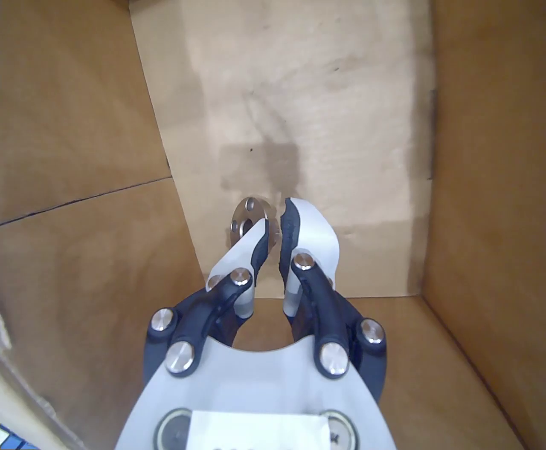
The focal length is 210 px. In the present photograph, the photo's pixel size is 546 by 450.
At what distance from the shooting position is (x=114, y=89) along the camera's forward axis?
135 millimetres

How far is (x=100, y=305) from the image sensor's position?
0.112 meters

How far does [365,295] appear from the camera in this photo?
0.653 feet

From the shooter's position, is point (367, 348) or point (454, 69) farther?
point (454, 69)

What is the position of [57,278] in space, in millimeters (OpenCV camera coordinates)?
(-101, 29, 93)

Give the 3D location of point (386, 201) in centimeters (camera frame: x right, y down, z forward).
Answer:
(10.0, -1.4, 16.4)

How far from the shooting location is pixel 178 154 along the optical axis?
0.183m

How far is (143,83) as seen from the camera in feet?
0.535

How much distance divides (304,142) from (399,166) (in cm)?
7.7

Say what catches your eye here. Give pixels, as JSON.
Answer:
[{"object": "flange", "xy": [241, 217]}]

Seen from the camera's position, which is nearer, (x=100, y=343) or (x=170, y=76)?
(x=100, y=343)

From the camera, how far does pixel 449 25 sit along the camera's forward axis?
0.104 metres

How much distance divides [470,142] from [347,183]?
7.9cm

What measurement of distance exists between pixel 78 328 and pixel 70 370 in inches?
0.77

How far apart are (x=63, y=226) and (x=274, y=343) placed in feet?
0.557

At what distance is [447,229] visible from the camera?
0.470 ft

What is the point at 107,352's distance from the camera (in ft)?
0.366

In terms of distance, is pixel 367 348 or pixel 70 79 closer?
pixel 367 348
